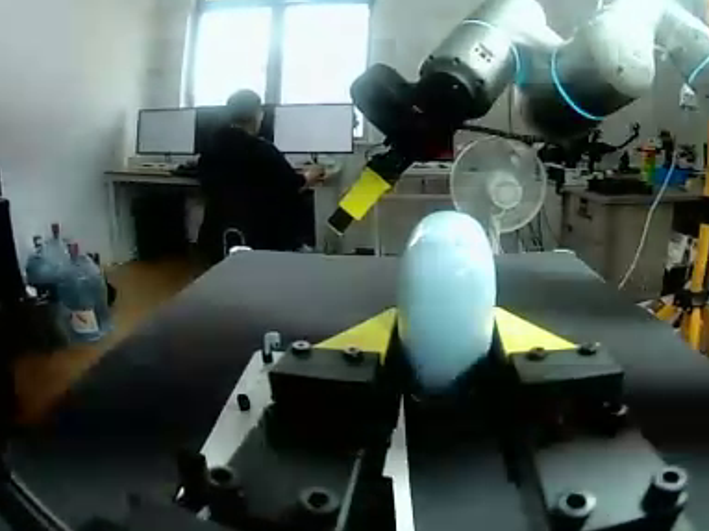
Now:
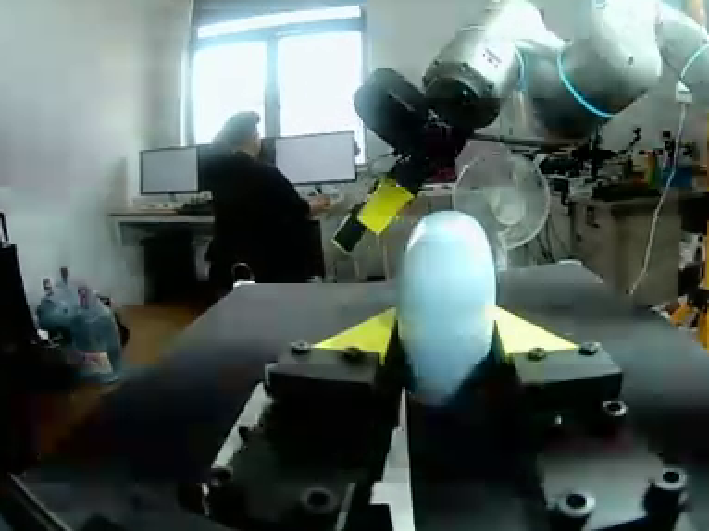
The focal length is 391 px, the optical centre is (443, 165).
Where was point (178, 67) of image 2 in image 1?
[182, 29]
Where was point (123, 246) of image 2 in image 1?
[115, 205]
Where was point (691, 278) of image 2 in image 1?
[677, 278]
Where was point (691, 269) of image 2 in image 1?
[678, 269]
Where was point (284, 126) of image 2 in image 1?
[284, 94]
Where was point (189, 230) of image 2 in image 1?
[183, 192]
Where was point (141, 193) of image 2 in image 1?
[137, 152]
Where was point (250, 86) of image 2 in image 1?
[254, 51]
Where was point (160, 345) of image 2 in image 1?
[148, 306]
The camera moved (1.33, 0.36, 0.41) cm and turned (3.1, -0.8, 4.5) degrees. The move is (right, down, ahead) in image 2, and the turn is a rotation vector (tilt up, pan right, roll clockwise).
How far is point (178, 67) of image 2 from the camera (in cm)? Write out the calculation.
In image 1: (182, 29)
Lens distortion: too large to triangulate
Depth by eye ~ 264.3 cm
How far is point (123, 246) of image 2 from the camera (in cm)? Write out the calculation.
In image 1: (115, 205)
Lens distortion: too large to triangulate
Depth by eye ~ 206.6 cm
